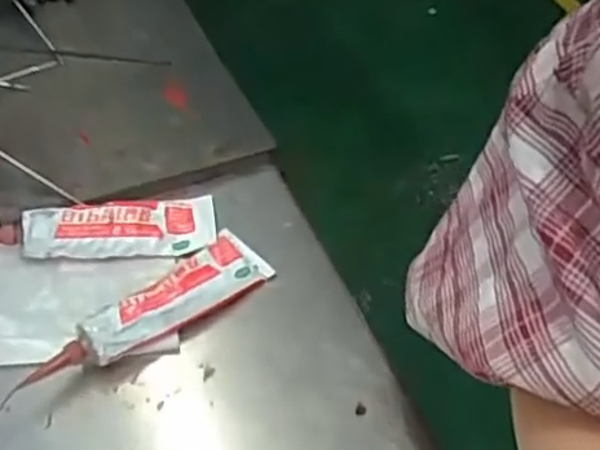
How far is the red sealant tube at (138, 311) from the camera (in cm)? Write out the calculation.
Edges: (19, 385), (257, 253)
Real size ~ 14.2 cm
Size in pixels = sqrt((257 - 19)**2 + (385 - 253)**2) = 272 px
Focal length ~ 780 px
Distance from the camera = focal length * real size / size in pixels = 780 * 14.2 / 272 = 40.7 cm
